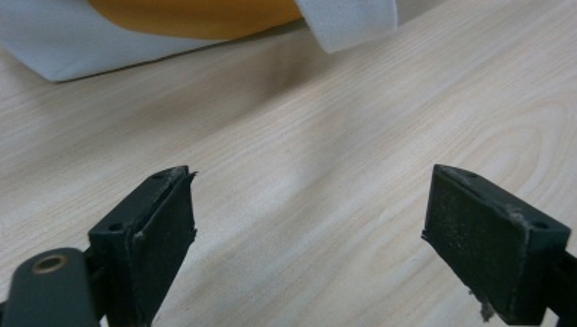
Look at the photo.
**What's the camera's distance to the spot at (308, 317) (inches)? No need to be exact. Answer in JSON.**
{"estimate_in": 4}

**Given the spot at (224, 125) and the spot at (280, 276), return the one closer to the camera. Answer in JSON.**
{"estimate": "spot at (280, 276)"}

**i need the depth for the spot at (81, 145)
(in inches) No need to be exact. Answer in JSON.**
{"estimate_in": 5}

